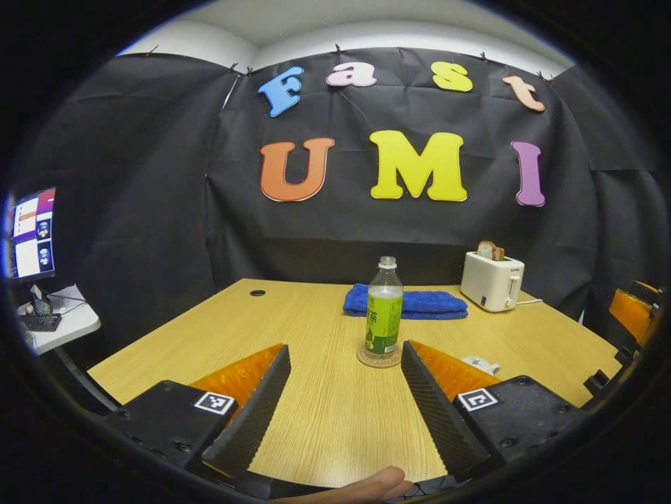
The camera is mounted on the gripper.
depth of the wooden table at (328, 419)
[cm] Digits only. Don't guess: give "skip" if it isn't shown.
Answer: 20.9
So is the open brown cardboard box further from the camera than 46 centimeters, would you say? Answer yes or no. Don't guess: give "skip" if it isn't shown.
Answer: skip
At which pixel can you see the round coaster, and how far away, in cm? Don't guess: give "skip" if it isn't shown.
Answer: (377, 362), 33.3 centimeters
